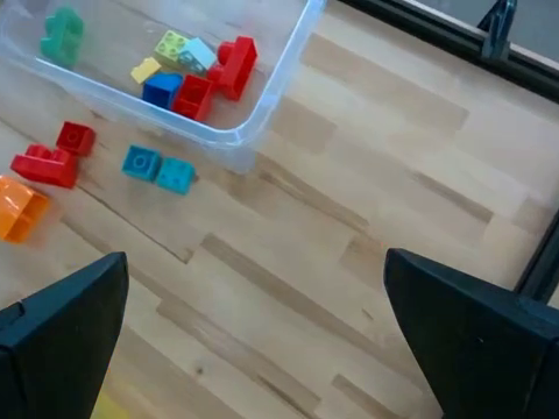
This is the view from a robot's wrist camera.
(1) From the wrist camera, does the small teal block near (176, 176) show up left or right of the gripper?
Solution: Hmm, left.
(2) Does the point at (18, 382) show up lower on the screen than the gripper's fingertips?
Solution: Yes.
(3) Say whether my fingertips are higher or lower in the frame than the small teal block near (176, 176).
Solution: In the frame, the fingertips appear lower than the small teal block near (176, 176).
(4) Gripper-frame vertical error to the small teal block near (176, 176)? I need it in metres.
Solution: It's 0.054 meters down.
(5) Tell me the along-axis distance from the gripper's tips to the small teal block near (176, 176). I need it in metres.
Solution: Around 0.297 meters forward.
